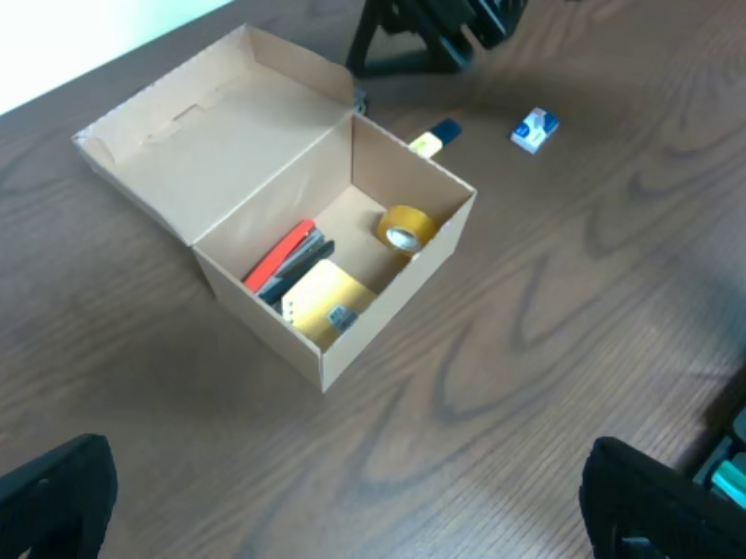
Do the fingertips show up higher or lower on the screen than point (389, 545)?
In the image, the fingertips appear higher than point (389, 545).

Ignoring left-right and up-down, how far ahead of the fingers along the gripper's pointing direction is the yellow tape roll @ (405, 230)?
Approximately 0.365 m.

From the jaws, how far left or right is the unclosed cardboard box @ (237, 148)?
Around 0.093 m left.

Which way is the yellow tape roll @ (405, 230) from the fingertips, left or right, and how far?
About 0.055 m right, I think.

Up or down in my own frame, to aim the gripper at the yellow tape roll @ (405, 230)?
It's down in the gripper's frame.

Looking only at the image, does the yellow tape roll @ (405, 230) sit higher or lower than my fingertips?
In the image, the yellow tape roll @ (405, 230) appears higher than the fingertips.

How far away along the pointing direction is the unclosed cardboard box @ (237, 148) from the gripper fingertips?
0.377 m in the pointing direction.

